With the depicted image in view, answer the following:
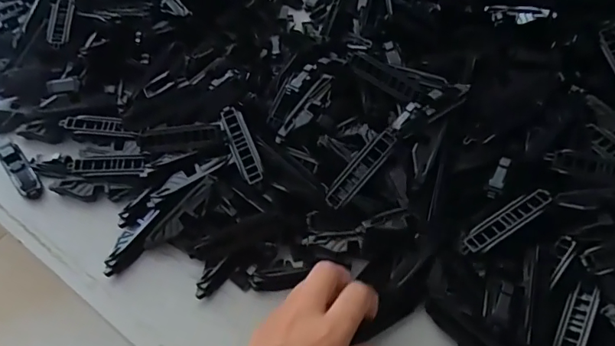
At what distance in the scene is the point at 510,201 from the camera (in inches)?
14.49

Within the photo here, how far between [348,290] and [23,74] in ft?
1.26

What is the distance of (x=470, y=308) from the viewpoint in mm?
371

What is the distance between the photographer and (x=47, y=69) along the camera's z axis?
471 millimetres

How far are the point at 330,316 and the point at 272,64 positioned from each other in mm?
296

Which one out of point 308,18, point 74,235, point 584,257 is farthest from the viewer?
point 308,18

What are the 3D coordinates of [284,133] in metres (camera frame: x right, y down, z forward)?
(-0.019, -0.033, 0.399)

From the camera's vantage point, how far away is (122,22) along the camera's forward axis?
0.46 metres

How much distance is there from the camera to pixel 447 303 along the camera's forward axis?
1.240 ft

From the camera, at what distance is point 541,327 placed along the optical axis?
33.6cm

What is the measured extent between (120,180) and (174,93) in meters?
0.09

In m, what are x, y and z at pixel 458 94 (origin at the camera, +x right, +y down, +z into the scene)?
(0.125, -0.065, 0.391)

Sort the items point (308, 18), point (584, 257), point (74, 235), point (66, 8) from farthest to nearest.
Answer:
point (308, 18), point (66, 8), point (74, 235), point (584, 257)

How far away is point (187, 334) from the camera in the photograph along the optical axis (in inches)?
14.30

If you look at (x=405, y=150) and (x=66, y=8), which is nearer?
(x=405, y=150)

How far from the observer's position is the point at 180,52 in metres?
0.46

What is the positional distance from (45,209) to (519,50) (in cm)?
45.9

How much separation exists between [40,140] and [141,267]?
18.1 cm

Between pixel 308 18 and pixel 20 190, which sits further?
pixel 308 18

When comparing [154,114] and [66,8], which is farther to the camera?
[66,8]

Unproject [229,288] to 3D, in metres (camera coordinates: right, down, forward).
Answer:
(-0.063, 0.093, 0.384)

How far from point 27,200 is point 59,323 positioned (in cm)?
62.9

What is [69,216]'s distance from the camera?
42.3cm
